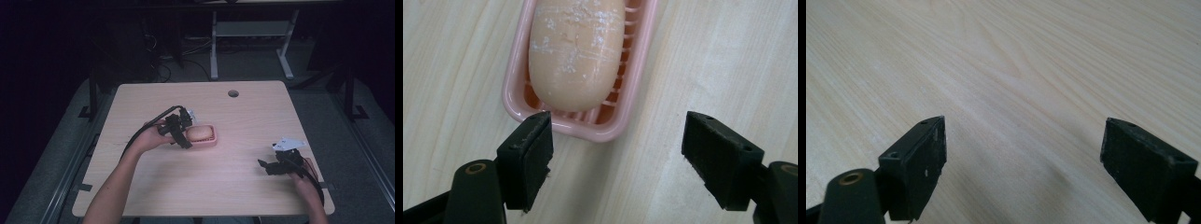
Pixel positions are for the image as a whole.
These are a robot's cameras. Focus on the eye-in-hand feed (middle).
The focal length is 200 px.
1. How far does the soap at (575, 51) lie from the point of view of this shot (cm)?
Roughly 11.5 cm
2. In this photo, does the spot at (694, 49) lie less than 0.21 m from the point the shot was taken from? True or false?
True
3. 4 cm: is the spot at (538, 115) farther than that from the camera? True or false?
True
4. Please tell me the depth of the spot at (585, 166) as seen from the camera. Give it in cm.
Roughly 15.9 cm
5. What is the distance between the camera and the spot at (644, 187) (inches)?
Roughly 6.2 in
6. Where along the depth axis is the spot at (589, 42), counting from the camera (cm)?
Roughly 11.5 cm
